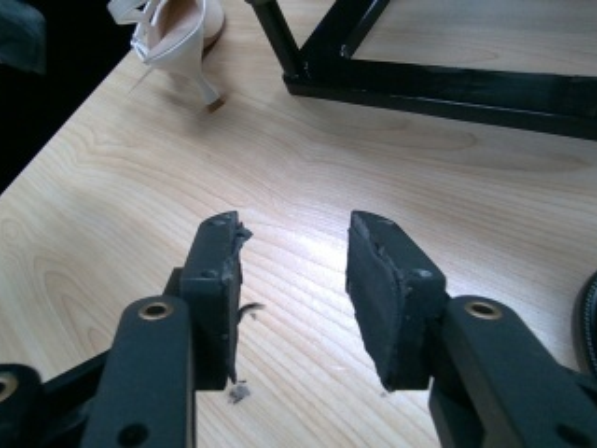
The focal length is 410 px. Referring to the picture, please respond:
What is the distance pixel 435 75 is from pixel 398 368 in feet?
0.714

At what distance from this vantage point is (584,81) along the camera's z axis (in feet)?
0.701

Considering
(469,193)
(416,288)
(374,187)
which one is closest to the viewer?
(416,288)

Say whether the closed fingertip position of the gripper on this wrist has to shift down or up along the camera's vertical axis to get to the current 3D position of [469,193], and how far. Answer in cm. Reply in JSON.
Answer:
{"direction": "up", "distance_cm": 2.2}

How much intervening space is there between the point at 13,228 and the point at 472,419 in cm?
43.6

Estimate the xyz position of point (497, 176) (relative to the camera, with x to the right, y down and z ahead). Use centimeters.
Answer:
(10.1, -2.4, 21.6)

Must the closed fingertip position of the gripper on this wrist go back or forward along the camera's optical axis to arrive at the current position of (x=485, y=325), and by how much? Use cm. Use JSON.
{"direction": "back", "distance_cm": 4.4}

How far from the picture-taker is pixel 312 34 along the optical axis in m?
0.321

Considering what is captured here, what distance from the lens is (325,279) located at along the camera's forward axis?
22.3 centimetres

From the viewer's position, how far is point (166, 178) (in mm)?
320

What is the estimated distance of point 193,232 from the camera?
0.279m

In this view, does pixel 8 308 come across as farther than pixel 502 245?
Yes

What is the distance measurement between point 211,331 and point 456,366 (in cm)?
4.2

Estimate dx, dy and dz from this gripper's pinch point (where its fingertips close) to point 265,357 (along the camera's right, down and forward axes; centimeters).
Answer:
(-1.6, 6.4, 10.0)

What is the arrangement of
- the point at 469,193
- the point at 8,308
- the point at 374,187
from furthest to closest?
the point at 8,308
the point at 374,187
the point at 469,193

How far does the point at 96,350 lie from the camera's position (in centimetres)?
25.8

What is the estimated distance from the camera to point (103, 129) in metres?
0.402

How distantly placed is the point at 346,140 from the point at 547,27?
5.24 inches

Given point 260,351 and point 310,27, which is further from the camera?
point 310,27

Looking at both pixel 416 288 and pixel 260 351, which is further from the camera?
pixel 260 351

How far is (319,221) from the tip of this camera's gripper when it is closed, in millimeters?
132

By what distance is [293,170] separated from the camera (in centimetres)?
27.2

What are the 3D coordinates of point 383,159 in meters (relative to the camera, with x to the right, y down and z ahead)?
(0.050, -0.039, 0.249)

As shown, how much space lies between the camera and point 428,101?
0.246 metres

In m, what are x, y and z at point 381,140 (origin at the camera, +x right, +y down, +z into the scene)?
(0.051, -0.051, 0.257)

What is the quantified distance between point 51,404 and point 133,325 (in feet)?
0.052
